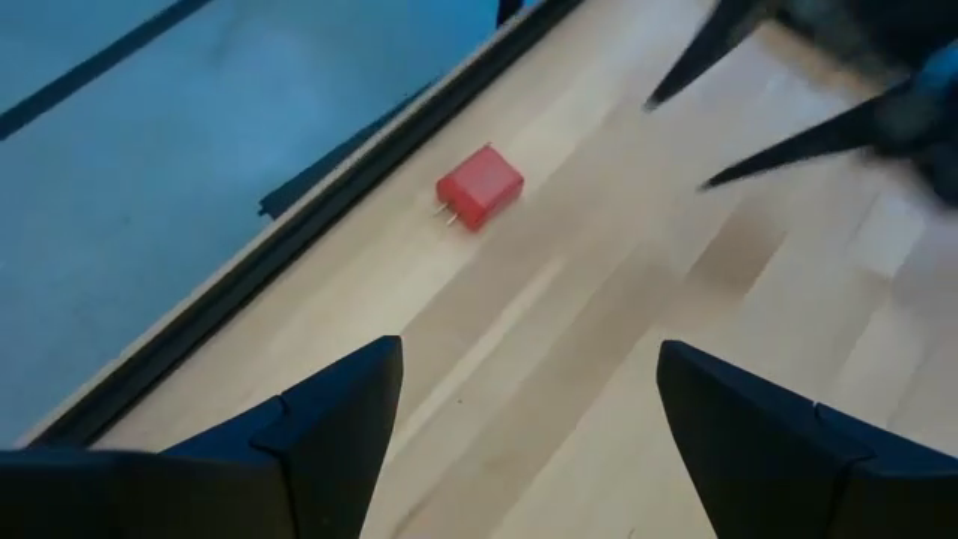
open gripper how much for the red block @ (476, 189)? Roughly 5.9 centimeters.
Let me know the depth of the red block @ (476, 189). The camera is 37.9 centimeters from the red block @ (476, 189).
